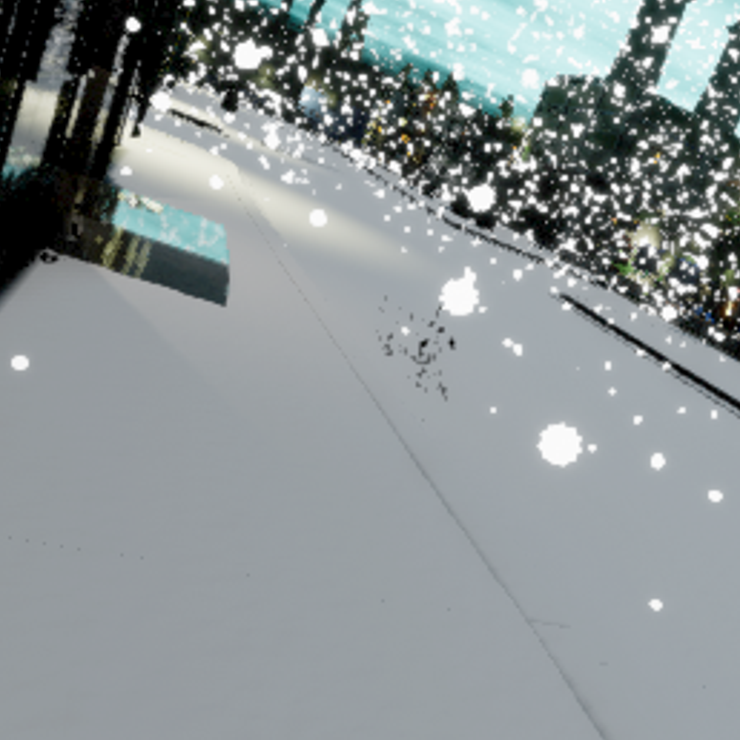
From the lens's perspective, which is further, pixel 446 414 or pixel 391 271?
pixel 391 271

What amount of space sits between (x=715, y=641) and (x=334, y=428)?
3582 millimetres

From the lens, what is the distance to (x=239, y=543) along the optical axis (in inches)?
207

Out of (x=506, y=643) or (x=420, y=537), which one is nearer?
(x=506, y=643)

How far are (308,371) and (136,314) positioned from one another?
5.29 ft

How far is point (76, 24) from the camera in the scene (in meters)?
9.04

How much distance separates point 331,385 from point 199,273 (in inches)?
117

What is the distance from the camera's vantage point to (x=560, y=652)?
515 centimetres

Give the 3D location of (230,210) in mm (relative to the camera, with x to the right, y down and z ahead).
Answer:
(-2431, -2951, 18659)

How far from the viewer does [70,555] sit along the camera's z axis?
4.61 metres

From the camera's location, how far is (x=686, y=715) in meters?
5.50

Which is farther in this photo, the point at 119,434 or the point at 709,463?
the point at 709,463

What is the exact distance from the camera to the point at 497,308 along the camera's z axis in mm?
22414

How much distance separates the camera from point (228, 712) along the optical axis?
3782 millimetres

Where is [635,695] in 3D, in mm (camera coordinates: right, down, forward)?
(1698, 2093, 5533)

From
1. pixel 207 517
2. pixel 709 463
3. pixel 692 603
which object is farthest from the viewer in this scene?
pixel 709 463

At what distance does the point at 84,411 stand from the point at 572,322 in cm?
2102

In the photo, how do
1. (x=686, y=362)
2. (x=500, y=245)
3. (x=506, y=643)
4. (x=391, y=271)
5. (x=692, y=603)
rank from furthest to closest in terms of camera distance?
1. (x=500, y=245)
2. (x=686, y=362)
3. (x=391, y=271)
4. (x=692, y=603)
5. (x=506, y=643)

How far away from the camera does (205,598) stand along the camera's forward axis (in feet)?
15.0

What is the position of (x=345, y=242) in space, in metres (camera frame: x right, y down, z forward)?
(-0.38, -3.04, 23.34)

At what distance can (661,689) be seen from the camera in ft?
18.8

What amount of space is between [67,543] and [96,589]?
0.41 meters

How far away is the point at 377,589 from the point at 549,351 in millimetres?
14077
